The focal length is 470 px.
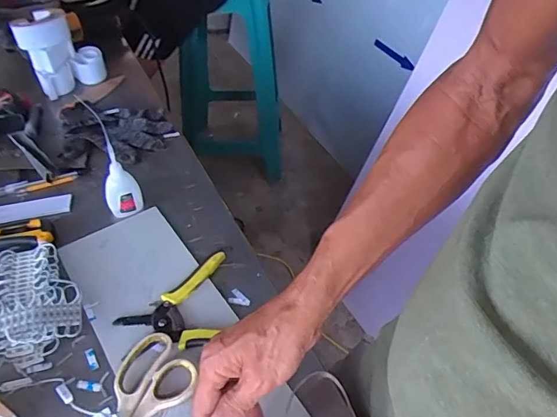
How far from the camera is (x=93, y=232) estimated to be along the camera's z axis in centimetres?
60.1

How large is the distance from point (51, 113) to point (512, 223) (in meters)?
0.763

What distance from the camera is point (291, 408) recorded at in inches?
17.23

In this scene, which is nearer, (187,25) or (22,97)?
(22,97)

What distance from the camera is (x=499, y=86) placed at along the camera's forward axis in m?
0.369

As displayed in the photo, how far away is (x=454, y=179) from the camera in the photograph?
15.51 inches

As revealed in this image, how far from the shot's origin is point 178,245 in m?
0.590

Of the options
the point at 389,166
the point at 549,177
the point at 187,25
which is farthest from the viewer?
the point at 187,25

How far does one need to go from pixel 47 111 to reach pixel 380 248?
2.172 ft

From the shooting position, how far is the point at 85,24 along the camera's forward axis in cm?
93.3

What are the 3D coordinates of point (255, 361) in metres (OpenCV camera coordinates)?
(-0.018, 0.116, 0.353)

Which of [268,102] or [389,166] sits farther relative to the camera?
[268,102]

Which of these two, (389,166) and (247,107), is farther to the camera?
(247,107)

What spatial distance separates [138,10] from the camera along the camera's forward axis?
3.737 feet

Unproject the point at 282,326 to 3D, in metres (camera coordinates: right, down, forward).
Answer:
(0.003, 0.090, 0.358)

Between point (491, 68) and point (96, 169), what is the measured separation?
0.551m

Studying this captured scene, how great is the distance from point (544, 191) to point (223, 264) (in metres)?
0.388

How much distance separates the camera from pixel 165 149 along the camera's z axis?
730 millimetres

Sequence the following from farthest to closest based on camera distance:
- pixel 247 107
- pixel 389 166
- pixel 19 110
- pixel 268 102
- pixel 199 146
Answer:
pixel 247 107
pixel 268 102
pixel 199 146
pixel 19 110
pixel 389 166

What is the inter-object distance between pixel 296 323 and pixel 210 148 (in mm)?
1326

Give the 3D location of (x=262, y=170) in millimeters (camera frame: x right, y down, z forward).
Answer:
(-62, -147, 1790)

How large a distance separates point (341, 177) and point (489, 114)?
1596 mm

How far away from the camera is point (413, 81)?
3.874 feet
